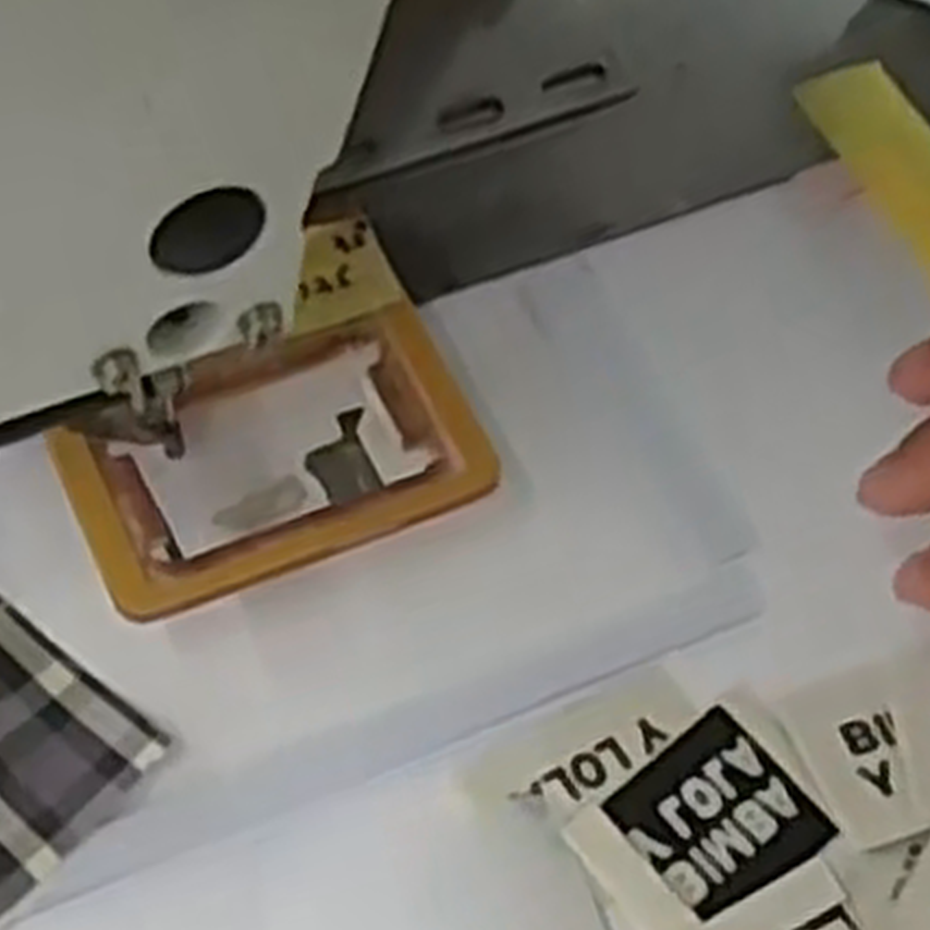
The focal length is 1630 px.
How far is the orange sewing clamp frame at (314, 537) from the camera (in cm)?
32.4
